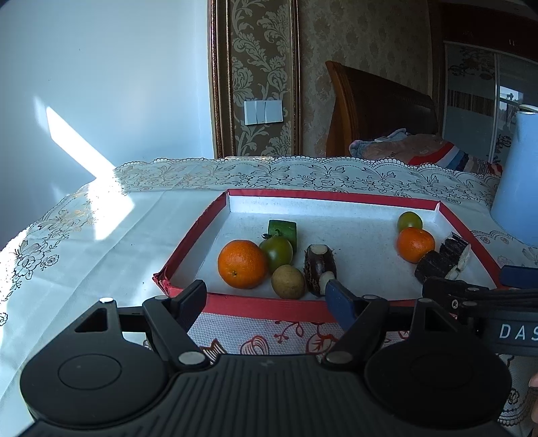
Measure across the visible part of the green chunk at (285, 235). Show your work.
Physical size ≈ 2.8 cm
Edge pixels: (269, 234), (297, 237)
Size in pixels = √((297 - 269)² + (237 - 234)²) = 28 px
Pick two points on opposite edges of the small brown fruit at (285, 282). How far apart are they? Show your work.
Physical size ≈ 2.7 cm
Edge pixels: (272, 286), (304, 278)
Size in pixels = √((304 - 272)² + (286 - 278)²) = 33 px
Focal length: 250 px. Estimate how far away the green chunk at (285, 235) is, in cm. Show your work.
Depth = focal length × physical size / size in pixels = 250 × 2.8 / 28 = 25.0 cm
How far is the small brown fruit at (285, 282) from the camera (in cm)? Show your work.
Depth = focal length × physical size / size in pixels = 250 × 2.7 / 33 = 20.5 cm
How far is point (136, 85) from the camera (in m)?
0.628
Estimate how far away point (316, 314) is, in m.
0.176
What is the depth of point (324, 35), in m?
0.951
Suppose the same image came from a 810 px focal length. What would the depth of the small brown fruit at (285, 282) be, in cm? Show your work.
Depth = focal length × physical size / size in pixels = 810 × 2.7 / 33 = 66.3 cm
